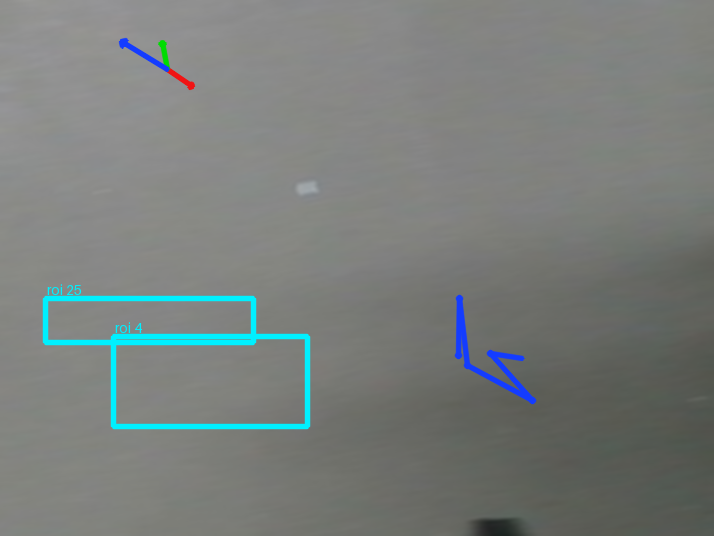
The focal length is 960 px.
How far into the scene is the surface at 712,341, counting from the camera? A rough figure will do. around 531 mm
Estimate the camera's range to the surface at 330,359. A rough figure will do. around 515 mm
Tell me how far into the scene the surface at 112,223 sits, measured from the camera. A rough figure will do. around 494 mm
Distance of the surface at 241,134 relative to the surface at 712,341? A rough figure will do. around 273 mm
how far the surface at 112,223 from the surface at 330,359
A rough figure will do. around 136 mm
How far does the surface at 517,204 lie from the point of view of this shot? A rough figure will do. around 510 mm
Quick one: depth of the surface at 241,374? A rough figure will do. around 513 mm
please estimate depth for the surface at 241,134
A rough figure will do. around 492 mm
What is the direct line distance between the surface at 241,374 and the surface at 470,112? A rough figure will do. around 183 mm
